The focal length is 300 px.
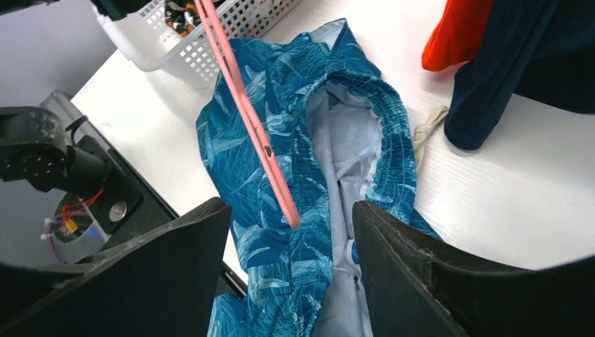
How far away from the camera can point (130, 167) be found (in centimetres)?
46.3

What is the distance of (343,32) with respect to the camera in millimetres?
357

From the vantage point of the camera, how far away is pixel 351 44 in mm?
355

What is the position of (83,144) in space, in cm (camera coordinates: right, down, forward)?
(-36.0, -3.8, 51.1)

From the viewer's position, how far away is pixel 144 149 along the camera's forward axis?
468 mm

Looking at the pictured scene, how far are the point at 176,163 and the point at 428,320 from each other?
0.421 m

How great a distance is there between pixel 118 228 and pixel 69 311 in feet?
1.413

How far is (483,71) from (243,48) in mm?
279

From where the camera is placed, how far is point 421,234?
9.5 centimetres

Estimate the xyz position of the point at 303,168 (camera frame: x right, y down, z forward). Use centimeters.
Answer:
(0.9, 0.1, 31.4)

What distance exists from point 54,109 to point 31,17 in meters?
0.162

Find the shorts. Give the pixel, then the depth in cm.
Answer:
[238, 154], 37.1 cm

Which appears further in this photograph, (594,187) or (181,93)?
(181,93)

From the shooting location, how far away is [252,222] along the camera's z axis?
0.329 metres

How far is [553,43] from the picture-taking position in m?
0.243

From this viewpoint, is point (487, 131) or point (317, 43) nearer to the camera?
point (487, 131)

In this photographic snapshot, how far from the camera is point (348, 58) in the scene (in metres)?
0.353
